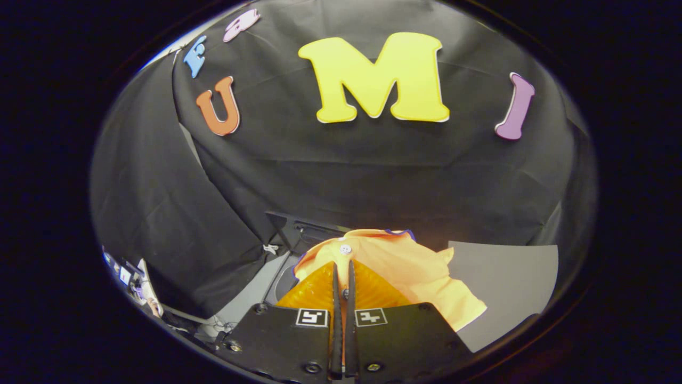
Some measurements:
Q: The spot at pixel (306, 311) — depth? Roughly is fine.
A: 60 mm.
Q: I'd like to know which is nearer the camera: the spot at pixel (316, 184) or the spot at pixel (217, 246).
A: The spot at pixel (316, 184).
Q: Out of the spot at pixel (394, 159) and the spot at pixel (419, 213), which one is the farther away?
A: The spot at pixel (419, 213).
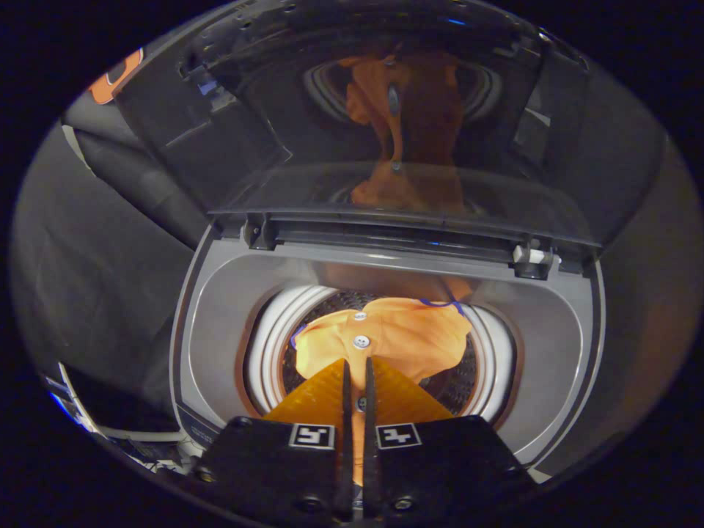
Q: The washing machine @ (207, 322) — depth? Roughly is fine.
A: 201 mm.
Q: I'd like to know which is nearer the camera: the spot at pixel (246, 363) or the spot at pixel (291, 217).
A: The spot at pixel (291, 217).
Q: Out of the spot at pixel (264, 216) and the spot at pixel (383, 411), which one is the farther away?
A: The spot at pixel (264, 216).
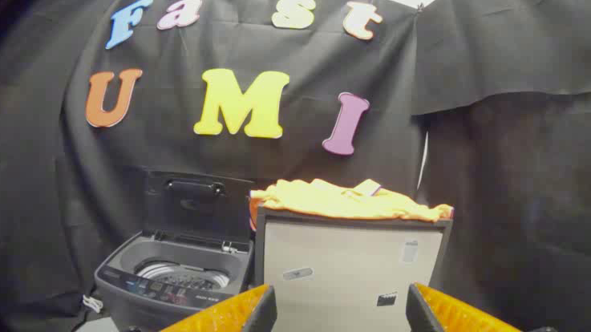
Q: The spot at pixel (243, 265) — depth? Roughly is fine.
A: 635 mm.
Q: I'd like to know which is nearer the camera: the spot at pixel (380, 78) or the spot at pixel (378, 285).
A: The spot at pixel (378, 285).
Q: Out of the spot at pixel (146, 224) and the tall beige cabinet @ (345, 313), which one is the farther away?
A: The spot at pixel (146, 224).
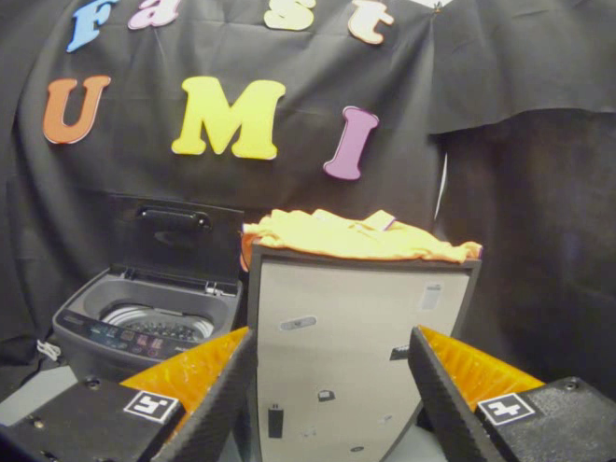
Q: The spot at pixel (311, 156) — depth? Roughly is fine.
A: 1014 mm.
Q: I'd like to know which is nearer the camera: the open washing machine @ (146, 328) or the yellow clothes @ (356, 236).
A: The yellow clothes.
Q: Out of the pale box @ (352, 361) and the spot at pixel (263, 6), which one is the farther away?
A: The spot at pixel (263, 6).
